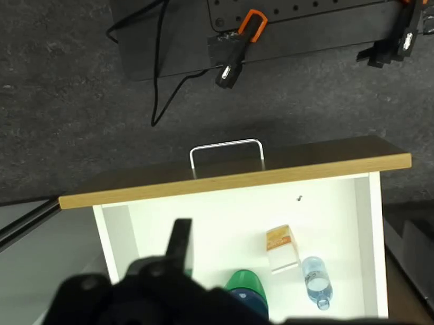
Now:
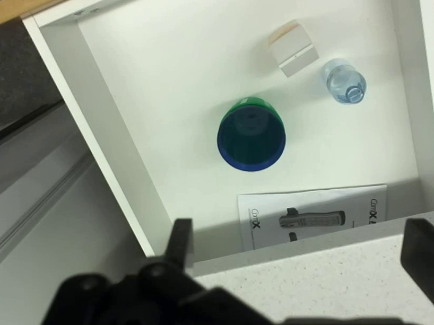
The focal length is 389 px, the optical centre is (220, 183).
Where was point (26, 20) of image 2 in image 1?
[95, 206]
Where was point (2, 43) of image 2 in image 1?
[32, 133]
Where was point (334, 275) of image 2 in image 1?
out of view
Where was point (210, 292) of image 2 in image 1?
on the gripper
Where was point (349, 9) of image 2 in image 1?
[327, 226]
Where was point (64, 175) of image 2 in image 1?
hidden
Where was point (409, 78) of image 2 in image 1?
[365, 285]
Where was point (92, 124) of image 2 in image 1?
hidden
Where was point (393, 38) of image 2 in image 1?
[356, 252]
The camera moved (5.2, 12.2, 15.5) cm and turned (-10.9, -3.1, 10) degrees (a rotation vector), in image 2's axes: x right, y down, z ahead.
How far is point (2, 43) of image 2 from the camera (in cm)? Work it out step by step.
In image 1: (32, 133)
Lens distortion: small
With the camera's turn undone = (32, 133) rotated by (10.9, 3.1, -10) degrees = (39, 90)
Shift in y = 90 - 43 = 47 px
Pixels from centre = 90 - 183 = -93 px
Depth = (focal length × move down - pixels from centre × move ahead) / shift = (389 × 12.2 - (-93) × 15.5) / 47 = (4745.8 - (-1441.5)) / 47 = 6187.3 / 47 = 131.6 cm
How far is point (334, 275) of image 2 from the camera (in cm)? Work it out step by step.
In image 1: out of view, so can't triangulate
Depth by eye ≈ 42.9 cm
